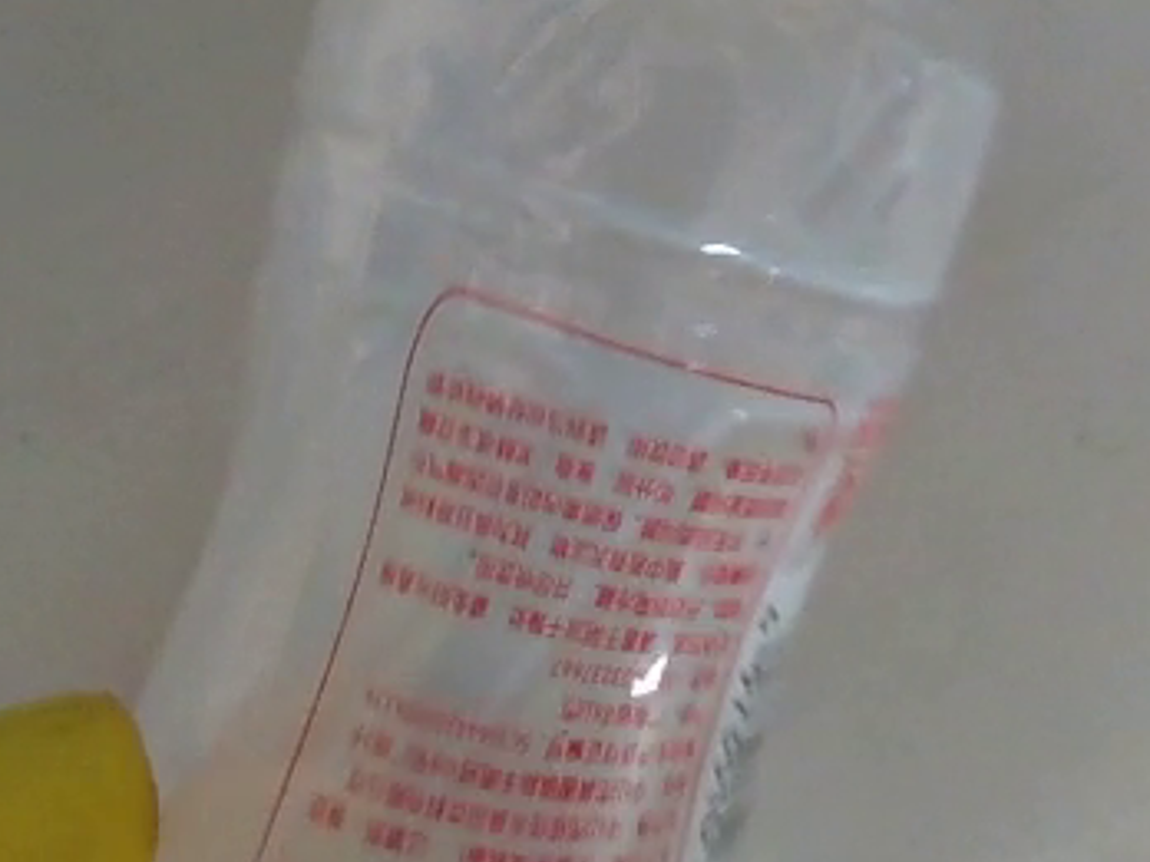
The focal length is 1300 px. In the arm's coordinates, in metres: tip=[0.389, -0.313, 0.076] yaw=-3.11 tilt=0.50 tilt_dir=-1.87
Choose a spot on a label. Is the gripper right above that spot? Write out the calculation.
Label: at (480, 843)
Going straight down, the gripper lands at: (754, 744)
Gap right in the picture ≈ -0.020 m
Gap up in the picture ≈ -0.004 m
Picture right, in the arm's axes = (cos(yaw), sin(yaw)) = (cos(-3.11), sin(-3.11)) = (-1.000, -0.032)
Picture up, in the arm's axes = (-sin(yaw), cos(yaw)) = (0.032, -1.000)
Move = gap right × picture right + gap up × picture up = -0.020 × (-1.000, -0.032) + (-0.004) × (0.032, -1.000) = (0.020, 0.005) m
Target = tip + move = (0.389, -0.313) + (0.020, 0.005) = (0.409, -0.308) m
Length of the move = √(0.020² + 0.005²) = 0.021 m
Lined up (within 0.02 m)? 0.021 ≥ 0.02, so no
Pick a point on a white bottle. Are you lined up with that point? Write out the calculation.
White bottle: at (632, 163)
Going straight down, the gripper lands at: (754, 744)
Gap right in the picture ≈ -0.009 m
Gap up in the picture ≈ 0.042 m
Picture right, in the arm's axes = (cos(yaw), sin(yaw)) = (cos(-3.11), sin(-3.11)) = (-1.000, -0.032)
Picture up, in the arm's axes = (-sin(yaw), cos(yaw)) = (0.032, -1.000)
Move = gap right × picture right + gap up × picture up = -0.009 × (-1.000, -0.032) + 0.042 × (0.032, -1.000) = (0.010, -0.042) m
Target = tip + move = (0.389, -0.313) + (0.010, -0.042) = (0.399, -0.355) m
Length of the move = √(0.010² + (-0.042)²) = 0.043 m
Lined up (within 0.02 m)? 0.043 ≥ 0.02, so no
